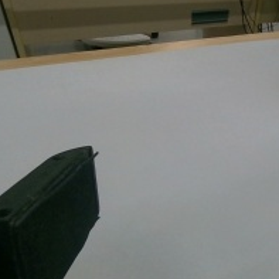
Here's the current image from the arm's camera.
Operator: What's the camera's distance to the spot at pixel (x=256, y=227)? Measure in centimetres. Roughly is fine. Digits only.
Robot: 19
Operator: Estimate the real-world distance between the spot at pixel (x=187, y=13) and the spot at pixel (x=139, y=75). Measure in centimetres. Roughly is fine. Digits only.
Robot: 128
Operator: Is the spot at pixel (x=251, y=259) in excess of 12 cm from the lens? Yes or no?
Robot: Yes
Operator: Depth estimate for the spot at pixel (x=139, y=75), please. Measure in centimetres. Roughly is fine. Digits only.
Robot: 39
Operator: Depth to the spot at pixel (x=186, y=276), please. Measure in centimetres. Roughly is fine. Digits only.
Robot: 17
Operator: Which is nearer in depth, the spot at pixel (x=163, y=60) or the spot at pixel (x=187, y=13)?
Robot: spot at pixel (x=163, y=60)
